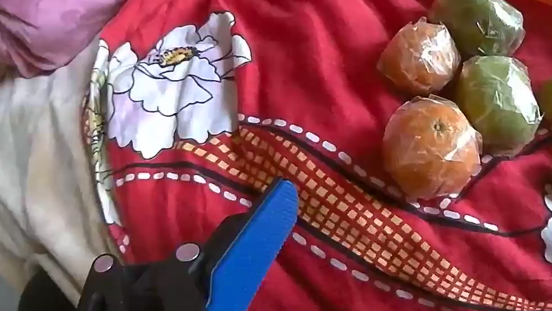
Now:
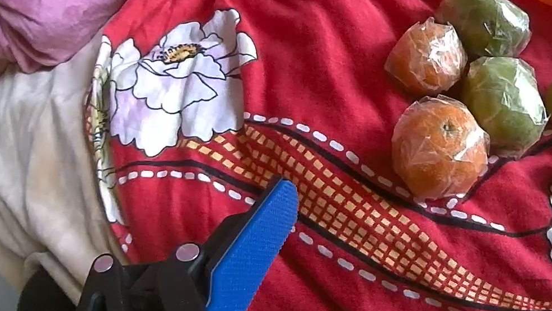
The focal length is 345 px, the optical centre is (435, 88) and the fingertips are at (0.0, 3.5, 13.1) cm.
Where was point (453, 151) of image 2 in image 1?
[443, 150]
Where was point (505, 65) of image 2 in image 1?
[498, 64]
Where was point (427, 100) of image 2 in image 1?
[419, 100]
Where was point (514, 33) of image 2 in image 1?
[507, 32]
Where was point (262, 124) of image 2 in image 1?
[256, 126]
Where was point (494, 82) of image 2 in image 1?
[486, 81]
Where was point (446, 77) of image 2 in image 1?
[438, 77]
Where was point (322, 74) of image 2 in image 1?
[314, 74]
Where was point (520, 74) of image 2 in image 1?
[513, 72]
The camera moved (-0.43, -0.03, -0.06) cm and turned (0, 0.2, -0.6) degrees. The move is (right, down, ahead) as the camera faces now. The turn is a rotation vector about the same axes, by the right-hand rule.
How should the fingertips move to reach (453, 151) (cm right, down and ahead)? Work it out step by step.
Same point in image 1: (443, 150)
Lens distortion: small
Corrected for the turn = (443, 150) rotated by (0, -0.2, 0.6) degrees = (441, 150)
Disparity in x = 441 - 453 = -12 px
Pixels from centre = 441 - 435 = 6 px
Depth = (focal length * move right - pixels from centre * move ahead) / disparity = (345 * (-0.43) - 6 * (-0.06)) / (-12) = (-148.35 - (-0.36)) / (-12) = -147.99 / (-12) = 12.3 cm
Right of the camera = (x - centre x) * depth / focal length = (453 - 435) * 12.3 / 345 = 0.6 cm
Down from the camera = (y - centre y) * depth / focal length = (151 - 88) * 12.3 / 345 = 2.2 cm
From the fingertips = (right, down, depth) - fingertips = (0.6, 2.2, 12.3) - (0.0, 3.5, 13.1) = (0.6, -1.3, -0.8) cm
Between the fingers? maybe
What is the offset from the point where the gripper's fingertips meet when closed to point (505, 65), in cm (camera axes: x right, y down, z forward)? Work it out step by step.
Same point in image 1: (498, 64)
Lens distortion: small
Corrected for the turn = (498, 64) rotated by (0, -0.2, 0.6) degrees = (497, 65)
Disparity in x = 497 - 505 = -8 px, too small to triangulate
Estimated depth: about 16.7 cm
Right of the camera = (x - centre x) * depth / focal length = (505 - 435) * 16.7 / 345 = 3.4 cm
Down from the camera = (y - centre y) * depth / focal length = (65 - 88) * 16.7 / 345 = -1.1 cm
From the fingertips = (right, down, depth) - fingertips = (3.4, -1.1, 16.7) - (0.0, 3.5, 13.1) = (3.4, -4.6, 3.6) cm
Between the fingers? no
